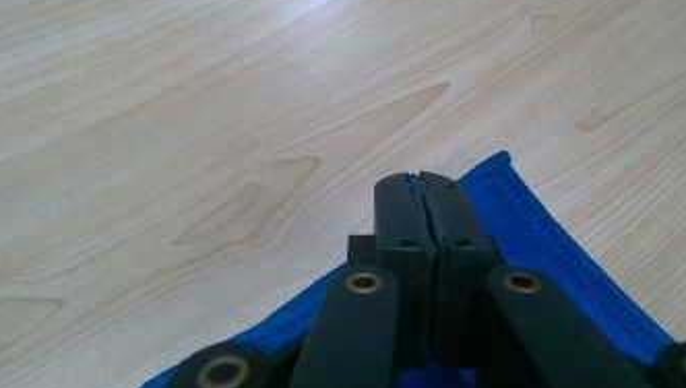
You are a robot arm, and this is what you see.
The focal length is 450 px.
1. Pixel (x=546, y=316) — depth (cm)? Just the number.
6.4
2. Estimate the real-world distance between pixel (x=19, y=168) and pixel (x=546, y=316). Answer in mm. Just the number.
187
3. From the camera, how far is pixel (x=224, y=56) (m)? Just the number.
0.204
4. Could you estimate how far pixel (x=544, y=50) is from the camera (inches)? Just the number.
8.6
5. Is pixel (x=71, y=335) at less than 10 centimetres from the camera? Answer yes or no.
No.
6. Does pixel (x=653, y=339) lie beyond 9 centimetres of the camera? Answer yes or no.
Yes.
